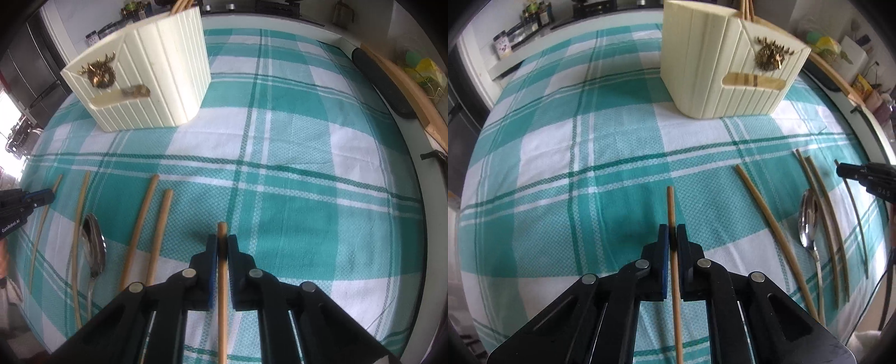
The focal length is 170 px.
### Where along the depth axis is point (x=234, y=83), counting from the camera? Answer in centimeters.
21.1

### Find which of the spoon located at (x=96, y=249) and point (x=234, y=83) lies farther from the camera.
point (x=234, y=83)

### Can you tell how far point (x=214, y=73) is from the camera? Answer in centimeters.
23.0

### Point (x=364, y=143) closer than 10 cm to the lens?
No.

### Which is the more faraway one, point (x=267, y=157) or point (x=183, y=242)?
point (x=267, y=157)

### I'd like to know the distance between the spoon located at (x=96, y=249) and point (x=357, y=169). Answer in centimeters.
27.6

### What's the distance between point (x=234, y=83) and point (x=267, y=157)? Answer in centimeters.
13.7

